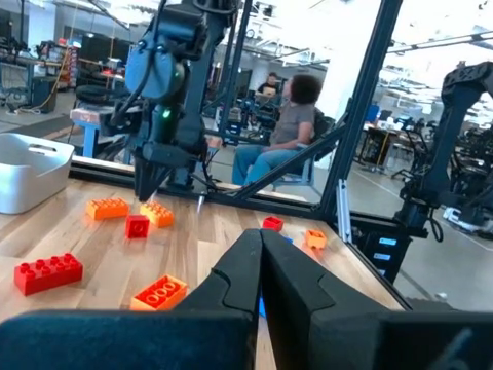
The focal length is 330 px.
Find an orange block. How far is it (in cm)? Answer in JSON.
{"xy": [103, 209], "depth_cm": 57.1}
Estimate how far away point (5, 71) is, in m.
4.50
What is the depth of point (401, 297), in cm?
53.6
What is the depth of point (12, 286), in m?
0.37
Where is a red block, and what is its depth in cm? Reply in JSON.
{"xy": [41, 275], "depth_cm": 36.8}
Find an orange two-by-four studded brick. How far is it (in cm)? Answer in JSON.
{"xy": [160, 216], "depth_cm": 59.2}
